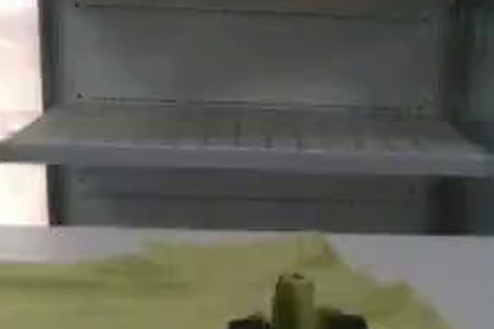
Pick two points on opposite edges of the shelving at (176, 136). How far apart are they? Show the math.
Actual size: about 85.9 cm
Edges: (13, 132), (471, 144)
Size in pixels = sqrt((471 - 13)^2 + (144 - 132)^2) = 458 px
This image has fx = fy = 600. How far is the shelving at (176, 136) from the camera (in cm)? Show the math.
Depth = focal length * actual size / size in pixels = 600 * 85.9 / 458 = 112.5 cm
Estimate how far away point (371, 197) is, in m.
1.441
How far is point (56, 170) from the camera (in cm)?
140.8
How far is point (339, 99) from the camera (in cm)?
140.1
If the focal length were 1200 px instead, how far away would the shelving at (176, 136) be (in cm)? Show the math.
Depth = focal length * actual size / size in pixels = 1200 * 85.9 / 458 = 225.1 cm
